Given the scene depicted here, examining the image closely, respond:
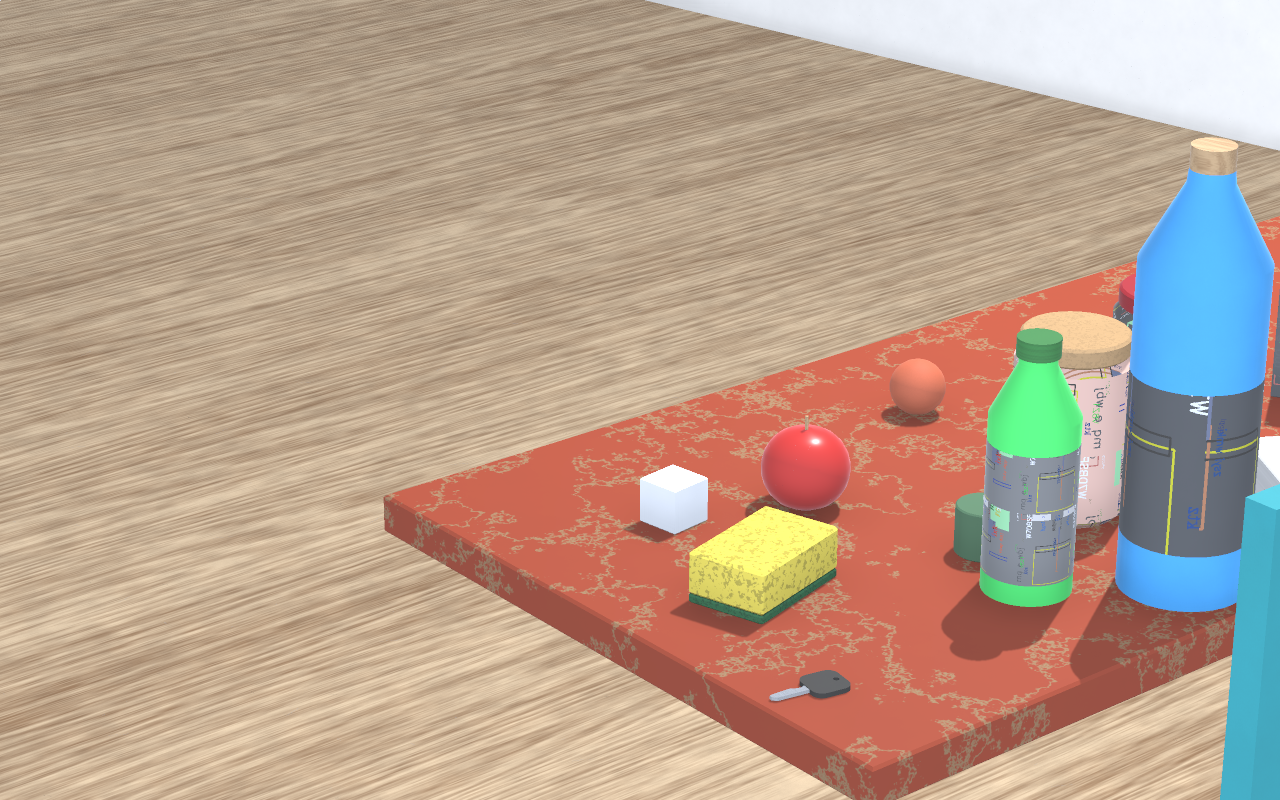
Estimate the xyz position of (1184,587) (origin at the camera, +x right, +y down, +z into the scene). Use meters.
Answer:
(0.361, 0.124, 2.069)

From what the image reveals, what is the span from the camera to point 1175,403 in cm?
202.3

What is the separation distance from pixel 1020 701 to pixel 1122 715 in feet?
6.008

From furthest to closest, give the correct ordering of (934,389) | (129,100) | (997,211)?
1. (129,100)
2. (997,211)
3. (934,389)

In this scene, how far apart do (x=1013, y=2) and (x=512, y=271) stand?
56.19 inches

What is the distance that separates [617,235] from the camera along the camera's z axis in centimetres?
533.1

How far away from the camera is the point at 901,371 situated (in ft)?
7.774

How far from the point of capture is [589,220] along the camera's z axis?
5402mm

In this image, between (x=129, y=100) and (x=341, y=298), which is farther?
(x=129, y=100)

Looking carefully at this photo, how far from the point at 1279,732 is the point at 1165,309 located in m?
0.450

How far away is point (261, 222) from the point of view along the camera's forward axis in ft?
17.671

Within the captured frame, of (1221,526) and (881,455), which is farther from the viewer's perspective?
(881,455)

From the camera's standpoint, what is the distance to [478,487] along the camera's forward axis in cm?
225.8

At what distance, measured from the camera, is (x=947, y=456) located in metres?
2.313

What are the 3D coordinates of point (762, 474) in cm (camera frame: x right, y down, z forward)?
(8.7, 5.3, 221.5)

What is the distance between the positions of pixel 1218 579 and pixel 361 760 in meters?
1.748

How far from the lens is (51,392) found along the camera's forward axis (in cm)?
467.4
